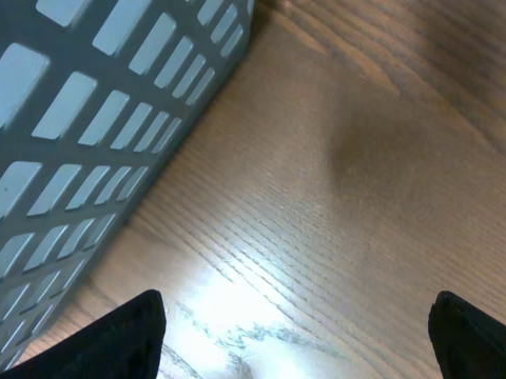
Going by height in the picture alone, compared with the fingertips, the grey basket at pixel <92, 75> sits higher.
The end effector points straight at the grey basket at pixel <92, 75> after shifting 7 centimetres left and 6 centimetres up.
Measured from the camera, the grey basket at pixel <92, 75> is 12 centimetres away.
